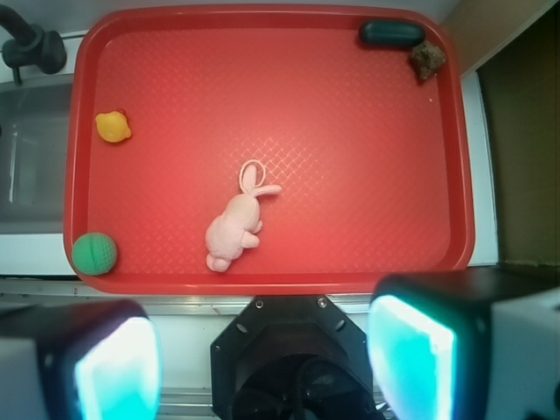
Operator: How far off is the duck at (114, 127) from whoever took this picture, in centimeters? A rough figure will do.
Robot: 29 cm
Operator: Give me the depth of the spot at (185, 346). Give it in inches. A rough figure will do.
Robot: 11 in
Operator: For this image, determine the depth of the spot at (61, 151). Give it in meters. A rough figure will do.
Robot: 0.30 m
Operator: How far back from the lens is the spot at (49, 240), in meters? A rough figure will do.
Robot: 0.29 m
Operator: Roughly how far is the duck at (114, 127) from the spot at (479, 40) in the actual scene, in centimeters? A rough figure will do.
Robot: 39 cm
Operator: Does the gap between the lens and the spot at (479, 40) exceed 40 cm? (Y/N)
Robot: N
